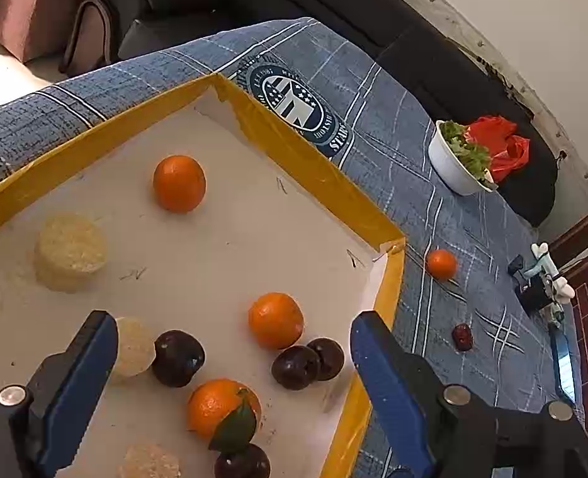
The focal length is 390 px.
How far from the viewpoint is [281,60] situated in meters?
0.48

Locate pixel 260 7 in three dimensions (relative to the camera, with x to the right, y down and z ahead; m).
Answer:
(-0.108, -0.922, 1.355)

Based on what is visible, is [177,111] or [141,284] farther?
[177,111]

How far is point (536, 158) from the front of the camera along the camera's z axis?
1453 mm

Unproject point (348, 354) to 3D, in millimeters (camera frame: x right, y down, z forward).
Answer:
(42, 86, 280)

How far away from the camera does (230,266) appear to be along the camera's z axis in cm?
26.0

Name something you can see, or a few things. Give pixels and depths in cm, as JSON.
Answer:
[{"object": "red bag", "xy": [505, 145], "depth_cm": 108.7}, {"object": "leaf", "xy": [236, 428], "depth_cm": 16.3}, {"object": "dark red fruit", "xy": [462, 337], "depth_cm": 37.8}]

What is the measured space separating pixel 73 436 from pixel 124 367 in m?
0.09

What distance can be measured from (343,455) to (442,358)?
20.7 centimetres

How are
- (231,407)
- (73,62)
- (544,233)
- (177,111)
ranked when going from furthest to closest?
(544,233), (73,62), (177,111), (231,407)

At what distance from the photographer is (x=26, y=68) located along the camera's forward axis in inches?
43.80

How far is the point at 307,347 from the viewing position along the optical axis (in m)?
0.23

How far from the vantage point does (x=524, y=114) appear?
1465 millimetres

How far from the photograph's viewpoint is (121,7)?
3.310 feet

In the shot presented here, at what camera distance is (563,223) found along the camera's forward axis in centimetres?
172.9

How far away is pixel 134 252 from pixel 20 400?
16.3cm

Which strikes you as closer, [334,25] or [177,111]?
[177,111]

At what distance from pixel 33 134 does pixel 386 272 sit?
0.29 metres
